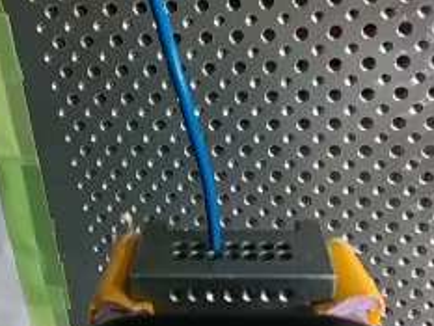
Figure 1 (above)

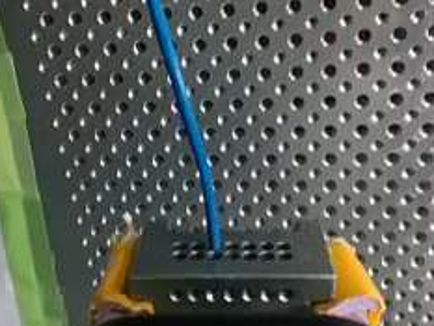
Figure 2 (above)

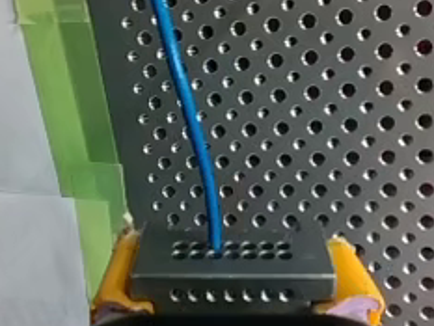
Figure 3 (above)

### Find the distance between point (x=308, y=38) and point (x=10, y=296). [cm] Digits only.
32

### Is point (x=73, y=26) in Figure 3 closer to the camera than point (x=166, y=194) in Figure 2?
Yes.

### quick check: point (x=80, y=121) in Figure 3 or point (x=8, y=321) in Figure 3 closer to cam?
point (x=80, y=121) in Figure 3

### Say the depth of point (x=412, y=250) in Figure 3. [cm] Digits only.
34

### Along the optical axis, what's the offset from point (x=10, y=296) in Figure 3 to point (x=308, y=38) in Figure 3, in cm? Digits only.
-14

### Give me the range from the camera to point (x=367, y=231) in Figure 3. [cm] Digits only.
34

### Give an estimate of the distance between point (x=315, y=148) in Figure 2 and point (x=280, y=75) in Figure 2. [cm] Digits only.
6

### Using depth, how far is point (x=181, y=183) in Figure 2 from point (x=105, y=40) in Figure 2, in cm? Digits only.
11

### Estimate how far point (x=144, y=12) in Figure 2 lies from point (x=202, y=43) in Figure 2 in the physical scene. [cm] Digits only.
4

